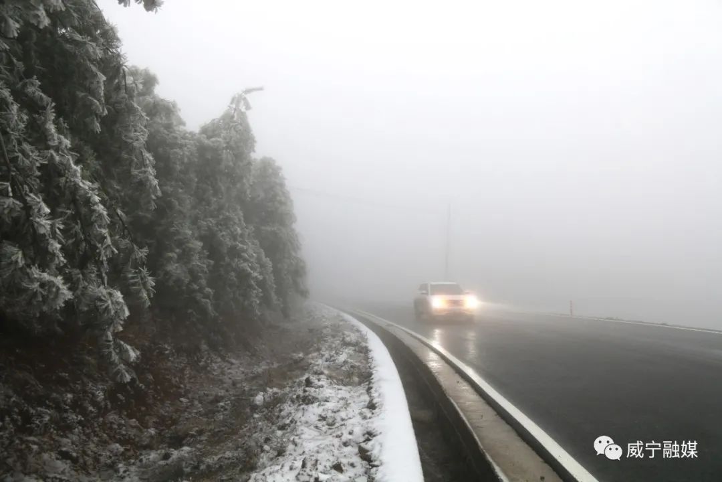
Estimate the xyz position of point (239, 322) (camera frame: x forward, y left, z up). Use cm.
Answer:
(1292, 392, -262)

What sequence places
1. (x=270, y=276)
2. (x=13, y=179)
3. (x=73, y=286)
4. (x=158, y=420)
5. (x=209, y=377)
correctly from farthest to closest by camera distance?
(x=270, y=276)
(x=209, y=377)
(x=158, y=420)
(x=73, y=286)
(x=13, y=179)

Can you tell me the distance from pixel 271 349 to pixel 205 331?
9.06 feet

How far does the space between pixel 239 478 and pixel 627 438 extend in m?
4.06

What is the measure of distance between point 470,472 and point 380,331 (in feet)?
33.2

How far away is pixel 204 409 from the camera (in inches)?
295

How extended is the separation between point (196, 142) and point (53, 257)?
8.24 meters

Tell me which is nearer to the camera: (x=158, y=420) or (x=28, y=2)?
(x=28, y=2)

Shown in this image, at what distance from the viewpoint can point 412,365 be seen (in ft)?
27.0

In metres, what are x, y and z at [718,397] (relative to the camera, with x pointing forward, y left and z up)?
(5.17, -4.62, -2.02)

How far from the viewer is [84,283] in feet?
16.3

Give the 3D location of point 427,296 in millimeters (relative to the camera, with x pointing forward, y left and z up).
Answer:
(17156, -2851, -2364)

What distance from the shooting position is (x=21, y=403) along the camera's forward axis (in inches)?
191

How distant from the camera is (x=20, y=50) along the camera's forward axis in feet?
15.2

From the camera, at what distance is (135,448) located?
222 inches

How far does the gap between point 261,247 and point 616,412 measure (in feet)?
50.9

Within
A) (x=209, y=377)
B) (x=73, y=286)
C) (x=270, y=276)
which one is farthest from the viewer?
(x=270, y=276)

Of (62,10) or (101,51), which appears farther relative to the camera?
(101,51)

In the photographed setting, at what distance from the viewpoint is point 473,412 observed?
4980 mm

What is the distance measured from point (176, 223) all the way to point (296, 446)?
6867 millimetres

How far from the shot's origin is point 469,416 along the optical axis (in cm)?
478

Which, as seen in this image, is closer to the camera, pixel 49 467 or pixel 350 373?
pixel 49 467

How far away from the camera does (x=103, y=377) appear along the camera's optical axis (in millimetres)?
6613
